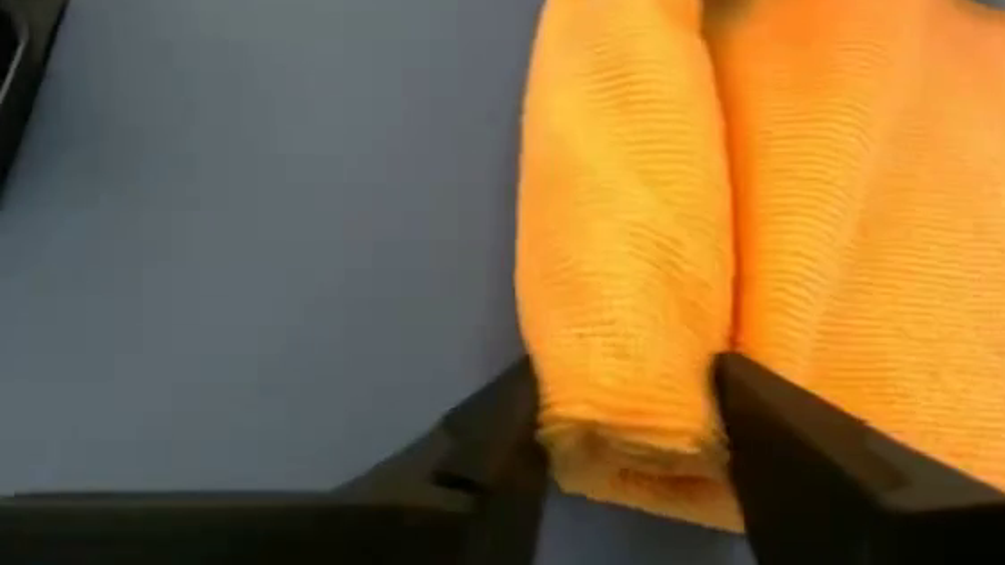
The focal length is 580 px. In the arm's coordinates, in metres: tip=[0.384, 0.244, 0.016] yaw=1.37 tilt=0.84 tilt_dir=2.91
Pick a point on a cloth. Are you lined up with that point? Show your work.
Cloth: pixel (932, 120)
Where the gripper would land, going straight down: (632, 376)
Error right in the picture ≈ 0.087 m
Error up in the picture ≈ 0.076 m
Picture right, in the arm's axes = (cos(yaw), sin(yaw)) = (cos(1.37), sin(1.37)) = (0.199, 0.980)
Picture up, in the arm's axes = (-sin(yaw), cos(yaw)) = (-0.980, 0.199)
Move = error right × picture right + error up × picture up = 0.087 × (0.199, 0.980) + 0.076 × (-0.980, 0.199) = (-0.057, 0.100) m
Target = tip + move = (0.384, 0.244) + (-0.057, 0.100) = (0.327, 0.344) m
Distance to move = √((-0.057)² + 0.100²) = 0.115 m
Lined up (within 0.02 m)? 0.115 ≥ 0.02, so no
